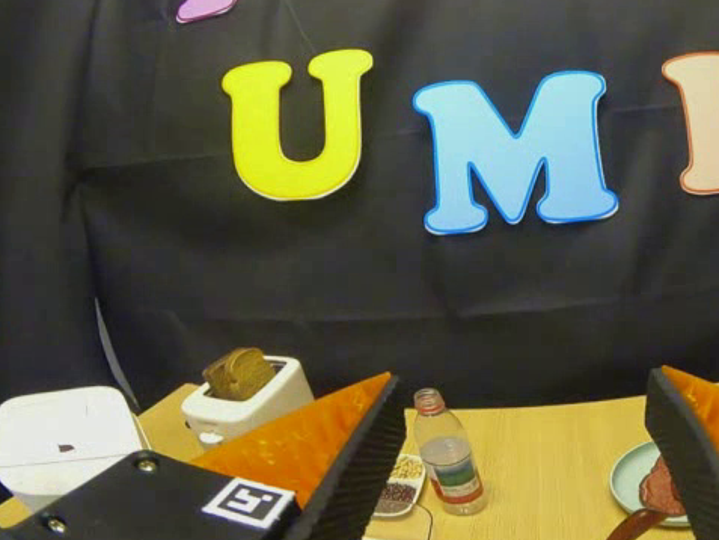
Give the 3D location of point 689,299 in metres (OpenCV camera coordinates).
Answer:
(0.579, 0.087, 0.735)

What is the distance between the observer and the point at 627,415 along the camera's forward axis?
2.186ft

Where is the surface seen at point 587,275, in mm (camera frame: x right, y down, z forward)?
(394, 20, 793)

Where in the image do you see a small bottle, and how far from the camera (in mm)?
(452, 468), 525 mm

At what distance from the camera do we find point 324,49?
86.9 cm

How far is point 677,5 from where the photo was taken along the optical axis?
2.105 feet

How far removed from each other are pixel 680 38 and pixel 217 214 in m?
1.003

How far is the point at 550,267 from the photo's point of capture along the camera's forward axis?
2.665 feet

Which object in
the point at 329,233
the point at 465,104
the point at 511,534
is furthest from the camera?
the point at 329,233

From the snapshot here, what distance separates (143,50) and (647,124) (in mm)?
1077

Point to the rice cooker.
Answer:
[64, 444]

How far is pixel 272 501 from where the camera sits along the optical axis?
0.087 metres

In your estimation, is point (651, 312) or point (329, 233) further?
point (329, 233)

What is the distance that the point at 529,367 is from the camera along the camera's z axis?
0.856 metres

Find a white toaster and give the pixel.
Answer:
[241, 394]

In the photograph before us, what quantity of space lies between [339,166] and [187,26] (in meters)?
0.525

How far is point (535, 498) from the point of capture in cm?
55.4

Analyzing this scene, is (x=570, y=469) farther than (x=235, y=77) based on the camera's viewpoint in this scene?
No

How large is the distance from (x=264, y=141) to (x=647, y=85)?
2.442ft

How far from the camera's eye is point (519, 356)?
0.859m
